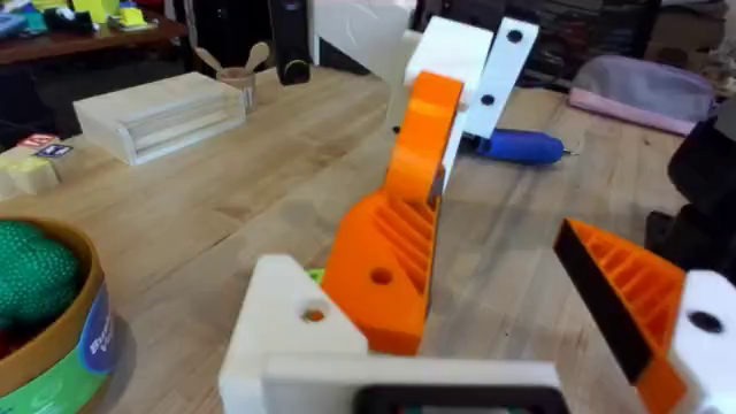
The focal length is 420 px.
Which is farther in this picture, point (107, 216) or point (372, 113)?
point (372, 113)

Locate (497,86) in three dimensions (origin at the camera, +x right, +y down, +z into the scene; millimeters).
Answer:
(77, -72, 242)

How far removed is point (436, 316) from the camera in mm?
375

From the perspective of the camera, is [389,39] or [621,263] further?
[389,39]

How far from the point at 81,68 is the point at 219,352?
125.37 inches

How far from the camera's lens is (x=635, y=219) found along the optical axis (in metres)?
0.527

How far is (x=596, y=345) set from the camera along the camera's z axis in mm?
362

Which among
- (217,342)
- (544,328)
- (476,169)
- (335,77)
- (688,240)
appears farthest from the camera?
(335,77)

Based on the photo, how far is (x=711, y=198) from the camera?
369 millimetres

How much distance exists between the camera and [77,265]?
27.9 centimetres

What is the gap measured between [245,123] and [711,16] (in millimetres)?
1805

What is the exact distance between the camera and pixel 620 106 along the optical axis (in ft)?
2.523

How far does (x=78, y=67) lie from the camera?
278.0 centimetres

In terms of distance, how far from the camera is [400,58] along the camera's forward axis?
27.1cm

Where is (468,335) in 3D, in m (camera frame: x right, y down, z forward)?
(0.089, 0.107, 0.361)

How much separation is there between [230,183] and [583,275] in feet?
1.485

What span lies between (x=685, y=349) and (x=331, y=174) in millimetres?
482
